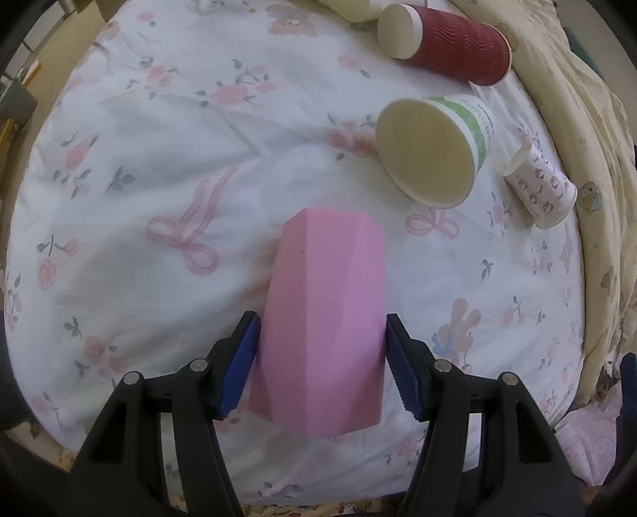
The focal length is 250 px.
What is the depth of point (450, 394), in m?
0.057
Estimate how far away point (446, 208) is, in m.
0.140
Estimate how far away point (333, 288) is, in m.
0.097
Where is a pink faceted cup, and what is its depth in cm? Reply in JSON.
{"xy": [323, 318], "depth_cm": 9.3}
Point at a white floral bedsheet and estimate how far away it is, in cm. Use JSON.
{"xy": [159, 179], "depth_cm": 11.8}
